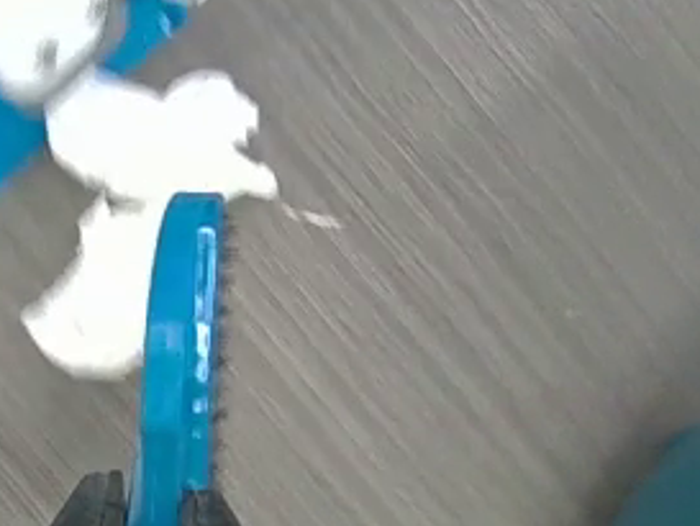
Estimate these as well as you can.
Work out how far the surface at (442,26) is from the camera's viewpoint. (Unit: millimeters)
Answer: Its depth is about 436mm.
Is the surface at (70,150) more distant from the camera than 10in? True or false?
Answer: true
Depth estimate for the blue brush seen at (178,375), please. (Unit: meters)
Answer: 0.155m.
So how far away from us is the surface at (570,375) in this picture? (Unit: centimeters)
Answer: Its depth is about 41.2cm.
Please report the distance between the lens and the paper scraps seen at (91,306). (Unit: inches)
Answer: It's about 13.6in away.
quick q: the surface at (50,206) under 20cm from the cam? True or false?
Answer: false
